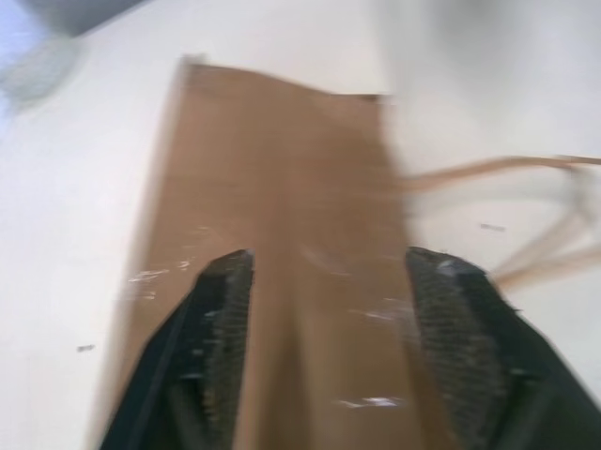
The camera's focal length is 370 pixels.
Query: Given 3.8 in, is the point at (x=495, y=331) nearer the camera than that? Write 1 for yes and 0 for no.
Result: 1
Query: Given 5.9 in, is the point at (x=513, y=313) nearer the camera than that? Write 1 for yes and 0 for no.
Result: 1
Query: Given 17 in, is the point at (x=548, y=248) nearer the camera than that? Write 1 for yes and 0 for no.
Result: 1
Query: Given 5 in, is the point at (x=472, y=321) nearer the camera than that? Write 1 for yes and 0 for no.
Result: 1
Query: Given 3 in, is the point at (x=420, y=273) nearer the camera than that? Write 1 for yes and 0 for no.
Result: 0
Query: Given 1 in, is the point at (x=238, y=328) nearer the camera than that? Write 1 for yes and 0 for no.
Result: 0
